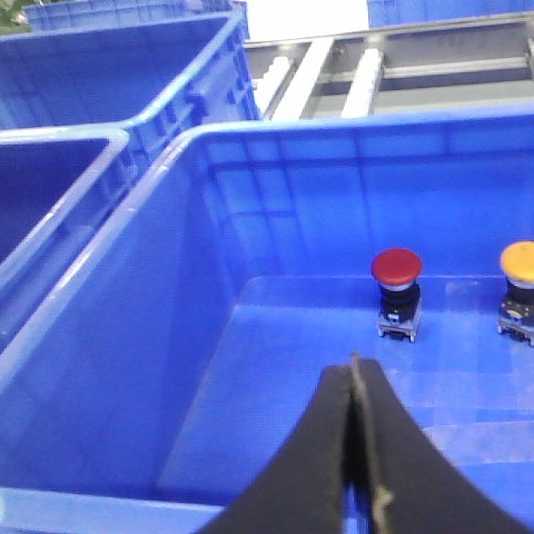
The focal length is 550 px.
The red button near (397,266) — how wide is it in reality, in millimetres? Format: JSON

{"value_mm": 38}

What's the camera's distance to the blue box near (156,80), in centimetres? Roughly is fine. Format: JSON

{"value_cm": 77}

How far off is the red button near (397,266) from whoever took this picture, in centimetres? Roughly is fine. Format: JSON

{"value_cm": 42}

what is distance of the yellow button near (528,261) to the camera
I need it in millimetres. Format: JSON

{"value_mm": 394}

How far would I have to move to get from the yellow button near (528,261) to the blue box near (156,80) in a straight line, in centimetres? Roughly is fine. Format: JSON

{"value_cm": 60}

